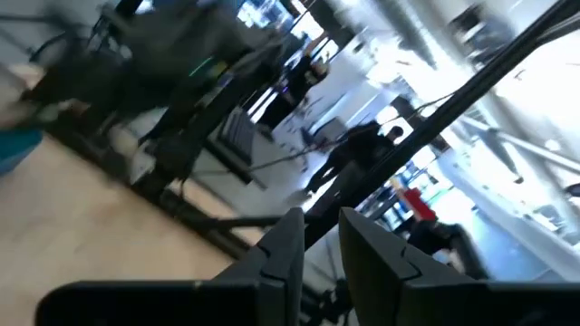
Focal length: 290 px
(1) Which lies at a shorter distance from the camera: the surface at (497, 33) or the surface at (538, 159)?
Solution: the surface at (497, 33)
(2) Find which of the surface at (356, 113) and the surface at (120, 195) lies farther from the camera.
Solution: the surface at (356, 113)
(3) What's the depth of the surface at (550, 181) in this frame?
Solution: 3.76 m
(4) In the actual world, the surface at (120, 195) is how far from the surface at (316, 28)?
Solution: 4.78 m
(5) what depth is the surface at (536, 234) at
Solution: 4.09 m
(6) Where along the depth axis is the surface at (316, 28), counting from the camera?
Solution: 4.74 m
